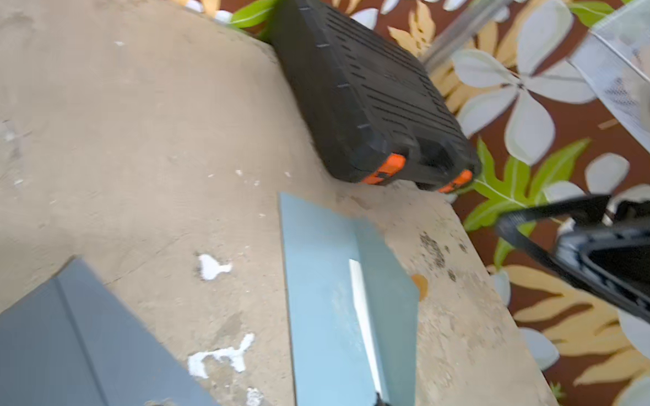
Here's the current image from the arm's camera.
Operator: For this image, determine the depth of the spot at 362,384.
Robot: The distance from the camera to the spot at 362,384 is 339 millimetres.
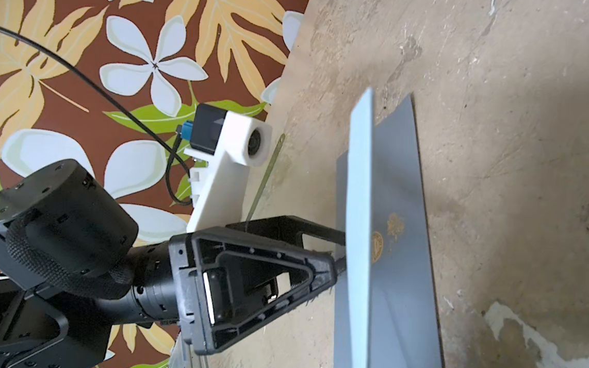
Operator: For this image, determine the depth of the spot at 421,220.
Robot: The distance from the camera to the spot at 421,220 is 234 millimetres.
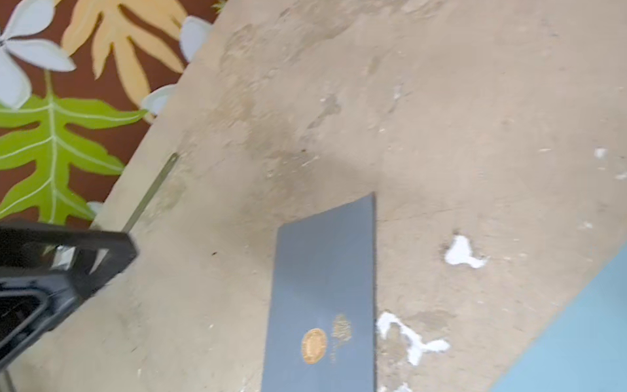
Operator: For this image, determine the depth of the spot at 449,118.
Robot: The distance from the camera to the spot at 449,118 is 352 millimetres.
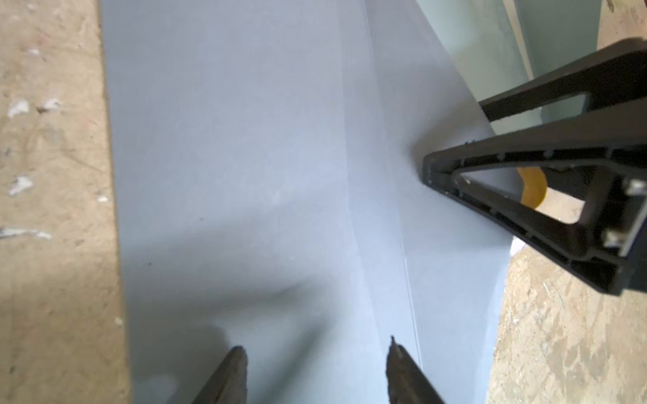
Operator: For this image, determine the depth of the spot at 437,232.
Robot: The distance from the camera to the spot at 437,232 is 150 millimetres.
